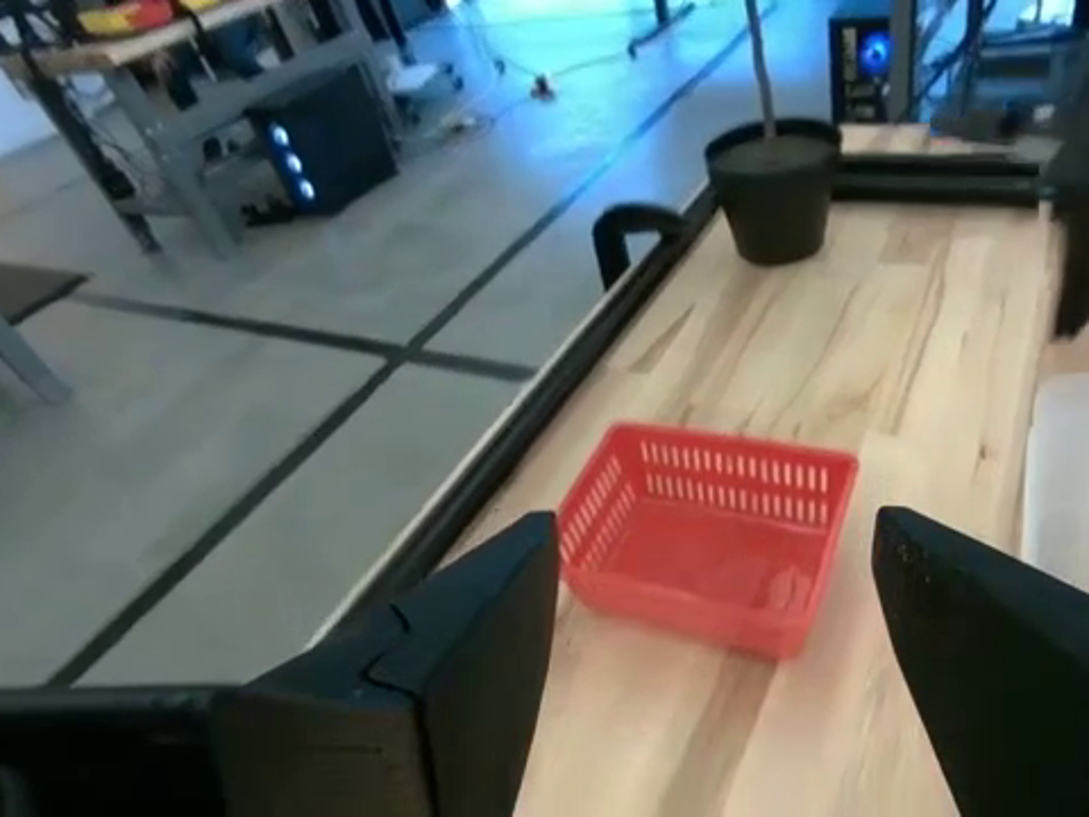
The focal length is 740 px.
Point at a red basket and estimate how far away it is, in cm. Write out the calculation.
Location: (702, 511)
Endpoints: (673, 628), (721, 436)
Size in the image = √((721 - 673)² + (628 - 436)²) = 198 px
Real size ≈ 11.5 cm
Distance from the camera = focal length · real size / size in the image = 740 · 11.5 / 198 = 43.0 cm
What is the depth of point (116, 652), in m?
1.615
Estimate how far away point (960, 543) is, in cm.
9.1
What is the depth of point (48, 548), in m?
1.939
